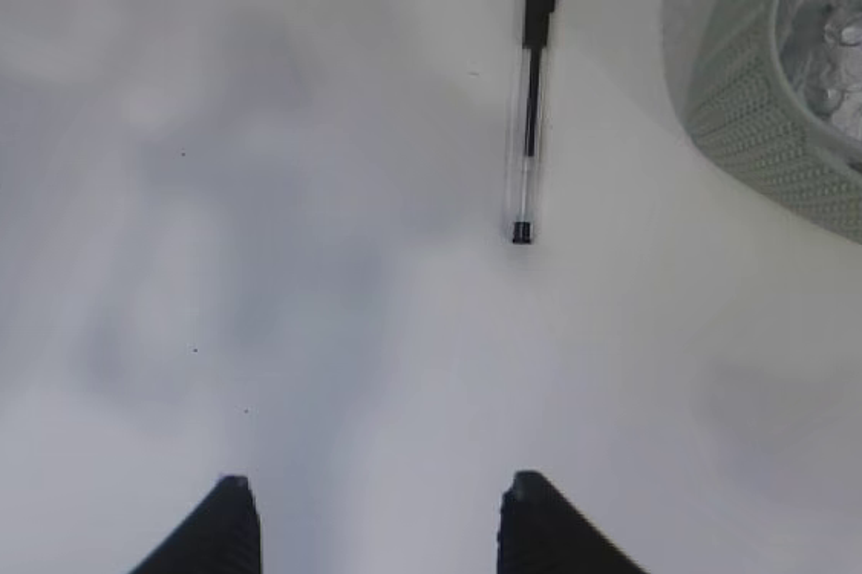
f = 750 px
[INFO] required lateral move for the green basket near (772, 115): Right.
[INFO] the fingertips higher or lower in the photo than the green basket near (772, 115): Lower.
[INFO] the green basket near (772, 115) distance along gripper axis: 15.3 cm.
